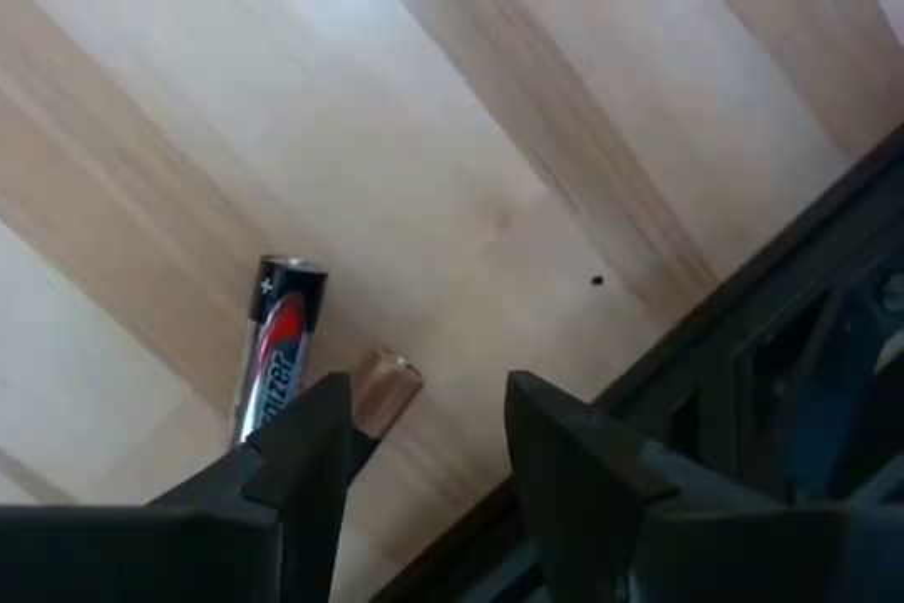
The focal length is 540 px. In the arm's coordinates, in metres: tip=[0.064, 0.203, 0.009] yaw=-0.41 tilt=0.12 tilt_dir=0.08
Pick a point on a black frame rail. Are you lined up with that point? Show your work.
Black frame rail: pixel (770, 362)
Spot straight below the gripper: (418, 370)
Offset right in the image ≈ 0.075 m
Offset up in the image ≈ 0.004 m
Image right, in the arm's axes = (cos(yaw), sin(yaw)) = (cos(-0.41), sin(-0.41)) = (0.917, -0.399)
Image up, in the arm's axes = (-sin(yaw), cos(yaw)) = (0.399, 0.917)
Move = offset right · image right + offset up · image up = 0.075 · (0.917, -0.399) + 0.004 · (0.399, 0.917) = (0.070, -0.026) m
Target = tip + move = (0.064, 0.203) + (0.070, -0.026) = (0.134, 0.177) m
Distance to move = √(0.070² + (-0.026)²) = 0.075 m
Lined up (within 0.02 m)? 0.075 ≥ 0.02, so no
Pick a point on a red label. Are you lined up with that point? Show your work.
Red label: pixel (278, 349)
Spot straight below the gripper: (418, 370)
Offset right in the image ≈ -0.029 m
Offset up in the image ≈ 0.009 m
Image right, in the arm's axes = (cos(yaw), sin(yaw)) = (cos(-0.41), sin(-0.41)) = (0.917, -0.399)
Image up, in the arm's axes = (-sin(yaw), cos(yaw)) = (0.399, 0.917)
Move = offset right · image right + offset up · image up = -0.029 · (0.917, -0.399) + 0.009 · (0.399, 0.917) = (-0.023, 0.020) m
Target = tip + move = (0.064, 0.203) + (-0.023, 0.020) = (0.041, 0.223) m
Distance to move = √((-0.023)² + 0.020²) = 0.030 m
Lined up (within 0.02 m)? 0.030 ≥ 0.02, so no
